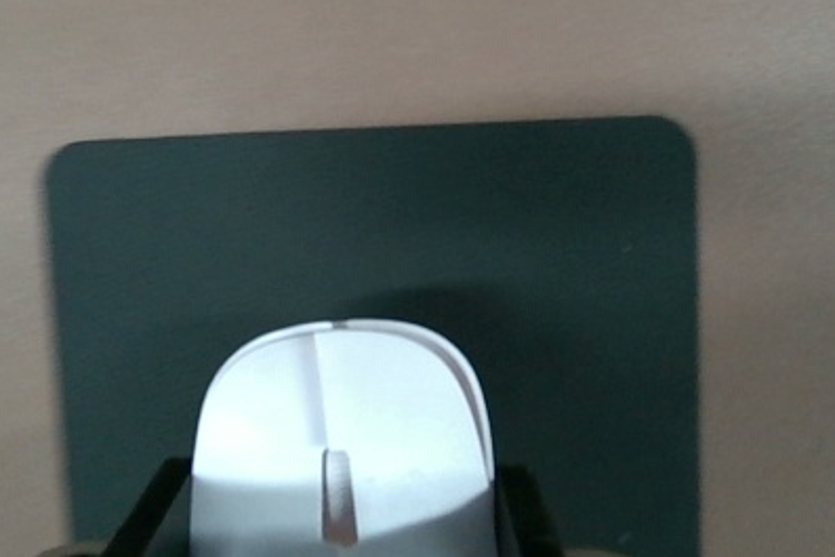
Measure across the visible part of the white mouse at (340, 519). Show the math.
True span ≈ 5.3 cm
Edges: (192, 519), (493, 519)
Span in pixels = 493 - 192 = 301 px
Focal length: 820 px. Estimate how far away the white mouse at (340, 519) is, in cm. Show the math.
Distance = focal length × true span / span in pixels = 820 × 5.3 / 301 = 14.4 cm
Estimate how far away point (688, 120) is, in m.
0.203
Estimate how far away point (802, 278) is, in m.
0.205
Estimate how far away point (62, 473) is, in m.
0.208
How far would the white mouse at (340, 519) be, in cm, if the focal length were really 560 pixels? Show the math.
Distance = focal length × true span / span in pixels = 560 × 5.3 / 301 = 9.9 cm
